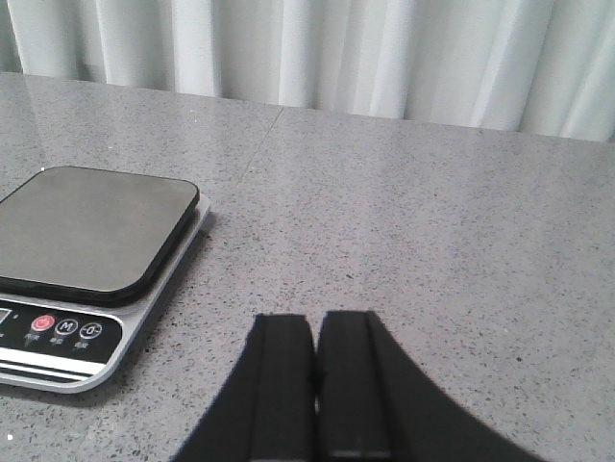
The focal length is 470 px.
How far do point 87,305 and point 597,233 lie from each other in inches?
16.97

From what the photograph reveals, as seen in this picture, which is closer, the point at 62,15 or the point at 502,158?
the point at 502,158

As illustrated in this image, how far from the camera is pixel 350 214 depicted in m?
0.442

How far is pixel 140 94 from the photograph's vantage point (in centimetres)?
66.8

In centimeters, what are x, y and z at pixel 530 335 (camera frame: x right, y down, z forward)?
(15.4, 7.9, 32.5)

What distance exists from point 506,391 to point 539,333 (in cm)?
6.3

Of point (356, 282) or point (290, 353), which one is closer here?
point (290, 353)

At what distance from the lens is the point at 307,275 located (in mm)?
361

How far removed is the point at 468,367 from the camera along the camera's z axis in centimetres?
29.8

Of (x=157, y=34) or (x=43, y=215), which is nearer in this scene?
(x=43, y=215)

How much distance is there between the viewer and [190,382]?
0.275 meters

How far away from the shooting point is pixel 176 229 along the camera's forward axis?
1.129 feet

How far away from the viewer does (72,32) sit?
0.700 meters

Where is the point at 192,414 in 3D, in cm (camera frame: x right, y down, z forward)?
(-6.1, 10.5, 25.8)

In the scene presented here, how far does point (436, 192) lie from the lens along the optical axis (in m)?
0.489

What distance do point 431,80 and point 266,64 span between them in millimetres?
232

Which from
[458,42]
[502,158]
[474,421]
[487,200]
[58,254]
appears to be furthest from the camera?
[458,42]

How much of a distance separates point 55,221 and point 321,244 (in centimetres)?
20.1

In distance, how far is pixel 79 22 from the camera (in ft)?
2.293

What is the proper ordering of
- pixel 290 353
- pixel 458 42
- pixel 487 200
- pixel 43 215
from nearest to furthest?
pixel 290 353 < pixel 43 215 < pixel 487 200 < pixel 458 42

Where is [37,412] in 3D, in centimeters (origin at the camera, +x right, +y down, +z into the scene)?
(-14.1, 10.2, 25.3)

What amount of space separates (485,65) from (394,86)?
0.119 m

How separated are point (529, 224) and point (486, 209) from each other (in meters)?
0.041
